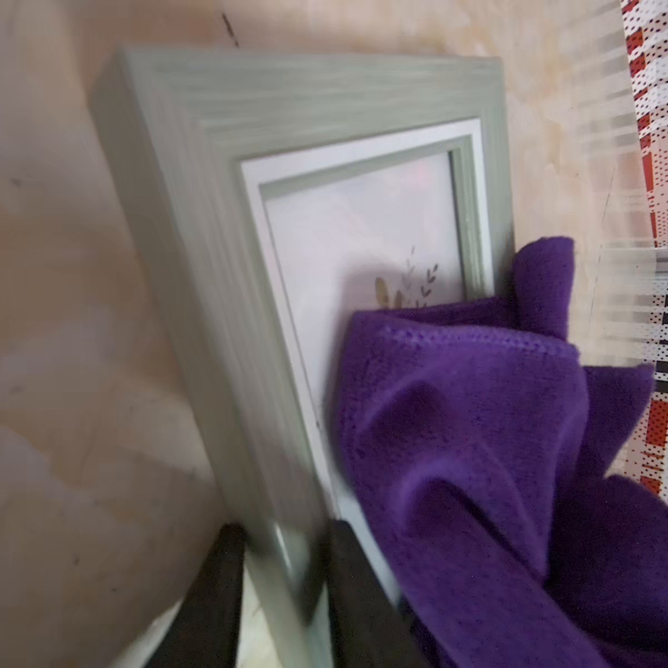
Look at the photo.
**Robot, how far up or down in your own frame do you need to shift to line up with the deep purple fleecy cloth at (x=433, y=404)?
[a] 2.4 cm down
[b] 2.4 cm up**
b

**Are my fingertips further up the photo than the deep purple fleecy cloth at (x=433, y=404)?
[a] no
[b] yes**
a

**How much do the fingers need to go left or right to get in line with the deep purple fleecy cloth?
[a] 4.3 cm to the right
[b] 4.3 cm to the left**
a

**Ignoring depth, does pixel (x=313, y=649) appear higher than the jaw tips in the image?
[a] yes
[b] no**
b

